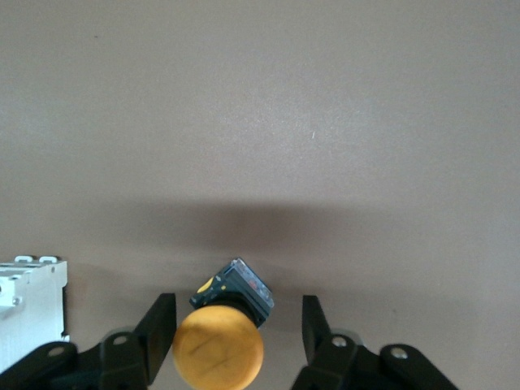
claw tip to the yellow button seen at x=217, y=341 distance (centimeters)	4
